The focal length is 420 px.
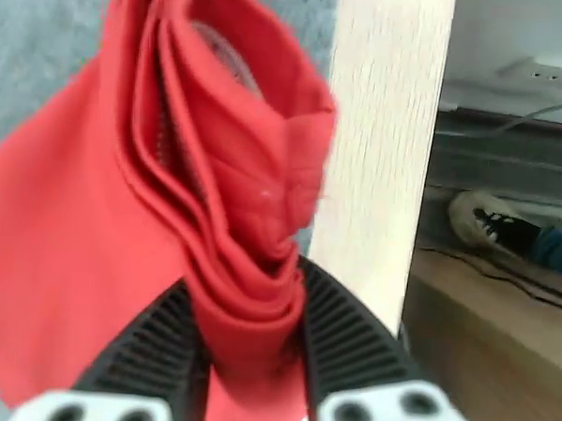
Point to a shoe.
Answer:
(495,224)

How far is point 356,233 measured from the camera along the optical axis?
6.47 inches

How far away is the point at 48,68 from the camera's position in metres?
0.165

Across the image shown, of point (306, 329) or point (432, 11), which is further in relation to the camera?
point (432, 11)

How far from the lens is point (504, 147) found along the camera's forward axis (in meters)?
0.913

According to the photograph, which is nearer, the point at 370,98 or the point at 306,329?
the point at 306,329

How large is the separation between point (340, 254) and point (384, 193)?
2.9 cm

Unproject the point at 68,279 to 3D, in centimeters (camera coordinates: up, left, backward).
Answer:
(-2.6, 7.9, -15.8)

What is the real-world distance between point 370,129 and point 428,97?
2.4 cm

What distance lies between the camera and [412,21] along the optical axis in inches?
6.15

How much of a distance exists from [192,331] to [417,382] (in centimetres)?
5.0

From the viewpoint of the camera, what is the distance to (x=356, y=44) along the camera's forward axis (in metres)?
0.157

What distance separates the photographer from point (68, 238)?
154 millimetres

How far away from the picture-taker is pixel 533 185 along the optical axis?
927 millimetres

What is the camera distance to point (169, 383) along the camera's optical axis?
0.280 feet

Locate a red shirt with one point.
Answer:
(220, 176)

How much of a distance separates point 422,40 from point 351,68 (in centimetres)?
2.8

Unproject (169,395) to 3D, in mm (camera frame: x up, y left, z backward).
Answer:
(-36, 22, -83)
